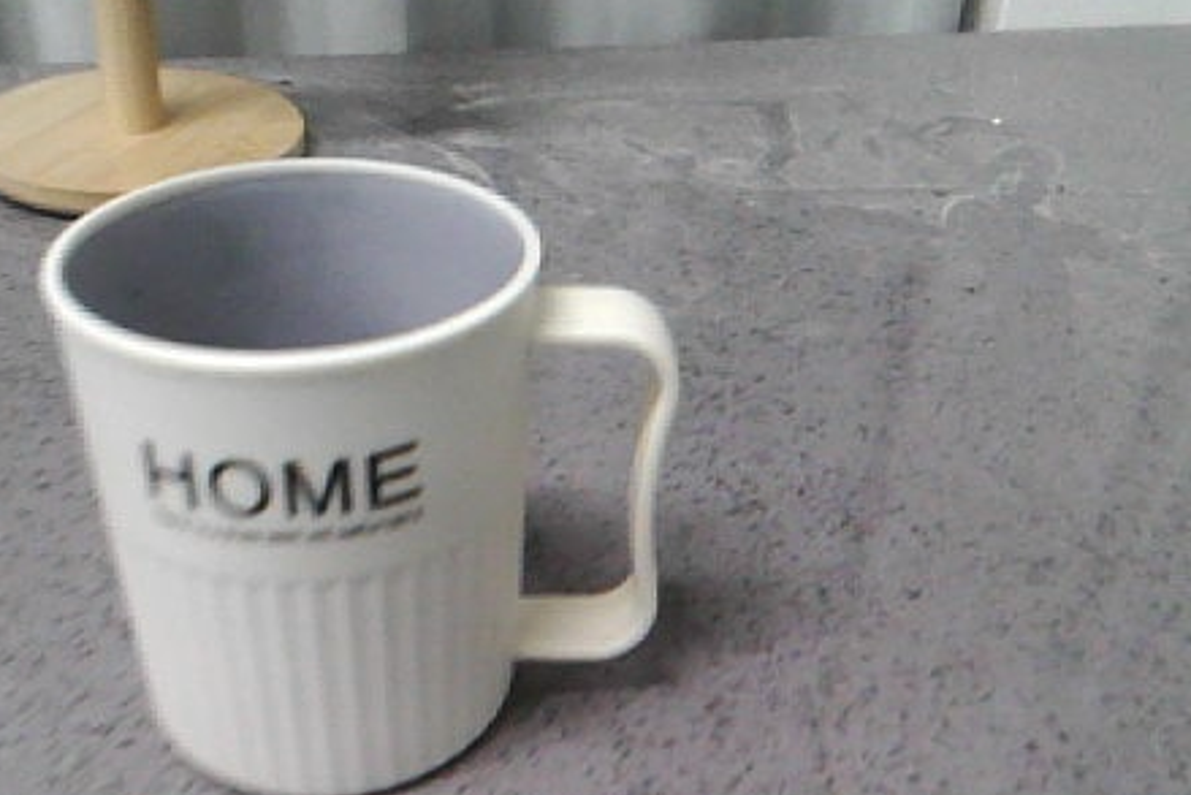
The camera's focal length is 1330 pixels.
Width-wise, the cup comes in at 10 centimetres.
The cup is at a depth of 21 centimetres.
